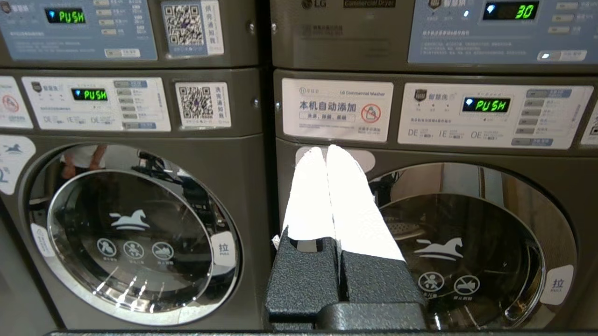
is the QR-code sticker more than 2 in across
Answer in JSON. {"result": true}
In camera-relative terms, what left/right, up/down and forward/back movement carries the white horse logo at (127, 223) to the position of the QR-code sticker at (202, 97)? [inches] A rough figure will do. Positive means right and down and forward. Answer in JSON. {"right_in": 9, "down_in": -11, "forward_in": -6}
